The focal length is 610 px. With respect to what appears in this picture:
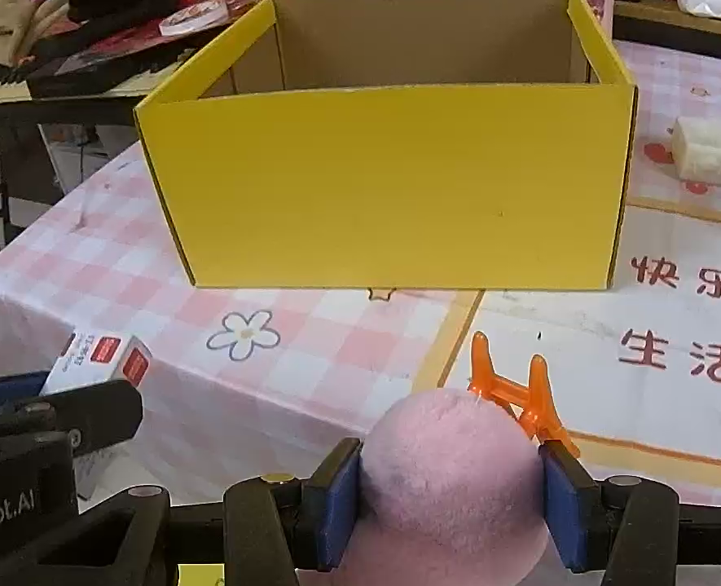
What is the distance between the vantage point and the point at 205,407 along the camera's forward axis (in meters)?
0.309

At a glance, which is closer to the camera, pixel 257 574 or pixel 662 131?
pixel 257 574

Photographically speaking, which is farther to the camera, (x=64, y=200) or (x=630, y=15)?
(x=630, y=15)

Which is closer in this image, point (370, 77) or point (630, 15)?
point (370, 77)

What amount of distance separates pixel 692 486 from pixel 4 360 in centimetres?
49.6

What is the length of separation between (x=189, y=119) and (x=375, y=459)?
0.213 meters

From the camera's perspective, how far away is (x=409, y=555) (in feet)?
0.372

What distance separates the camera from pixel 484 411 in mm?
123

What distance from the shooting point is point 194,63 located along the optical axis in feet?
1.074

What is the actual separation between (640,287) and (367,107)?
6.86 inches

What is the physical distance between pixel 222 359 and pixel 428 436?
20.6 centimetres

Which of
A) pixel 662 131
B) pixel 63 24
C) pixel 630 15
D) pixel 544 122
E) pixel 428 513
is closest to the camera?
pixel 428 513

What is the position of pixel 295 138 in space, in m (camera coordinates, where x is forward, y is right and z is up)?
(0.275, -0.031, 0.071)

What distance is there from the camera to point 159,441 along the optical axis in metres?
0.360

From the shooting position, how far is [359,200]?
29.3 cm

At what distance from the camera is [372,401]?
27.3 cm

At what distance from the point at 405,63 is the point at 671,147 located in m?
0.212

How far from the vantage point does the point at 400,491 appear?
0.376 ft

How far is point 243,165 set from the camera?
290 mm

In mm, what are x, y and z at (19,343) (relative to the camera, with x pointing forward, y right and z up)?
(411, -262, -36)

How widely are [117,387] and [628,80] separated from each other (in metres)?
0.232

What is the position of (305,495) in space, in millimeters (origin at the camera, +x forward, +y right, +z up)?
(102, -10, -35)

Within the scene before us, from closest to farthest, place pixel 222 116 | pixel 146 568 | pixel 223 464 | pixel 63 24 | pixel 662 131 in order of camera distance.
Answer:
pixel 146 568, pixel 222 116, pixel 223 464, pixel 662 131, pixel 63 24
